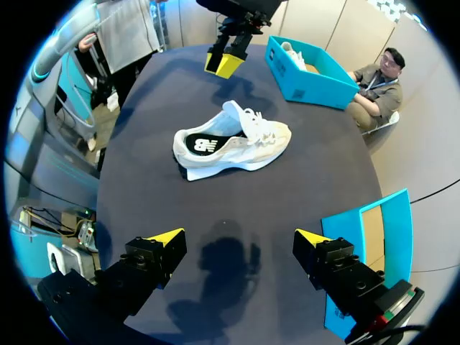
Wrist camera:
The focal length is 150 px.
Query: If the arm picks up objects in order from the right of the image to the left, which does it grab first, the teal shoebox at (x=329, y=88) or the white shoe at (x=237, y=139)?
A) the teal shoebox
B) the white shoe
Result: A
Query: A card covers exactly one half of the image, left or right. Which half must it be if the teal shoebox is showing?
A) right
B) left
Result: B
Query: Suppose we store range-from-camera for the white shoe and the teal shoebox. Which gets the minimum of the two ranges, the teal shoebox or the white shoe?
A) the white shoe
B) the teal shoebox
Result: A
